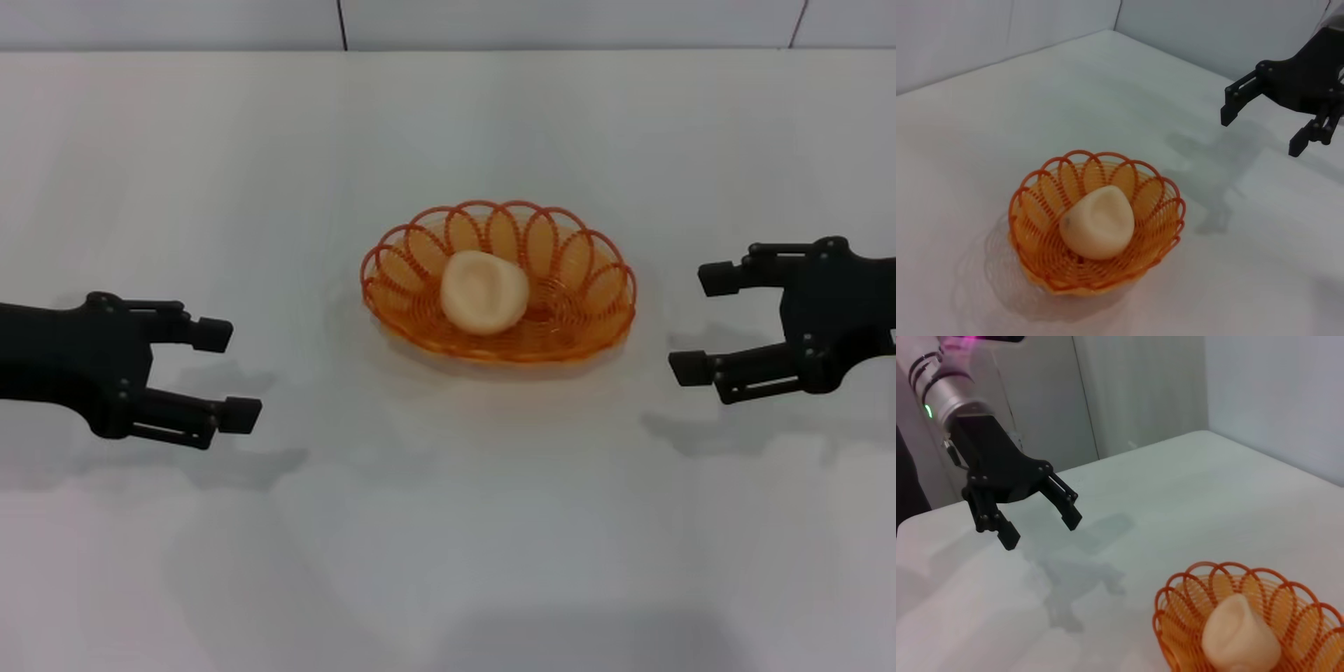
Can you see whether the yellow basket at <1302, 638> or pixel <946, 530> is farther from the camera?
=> Pixel <946, 530>.
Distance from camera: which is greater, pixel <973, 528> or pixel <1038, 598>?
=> Pixel <973, 528>.
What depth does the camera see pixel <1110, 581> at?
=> 19 inches.
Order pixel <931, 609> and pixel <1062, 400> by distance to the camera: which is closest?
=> Pixel <931, 609>.
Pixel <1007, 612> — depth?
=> 19 inches.
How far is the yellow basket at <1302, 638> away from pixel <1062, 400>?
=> 57 inches.
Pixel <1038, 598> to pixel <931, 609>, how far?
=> 5 inches.
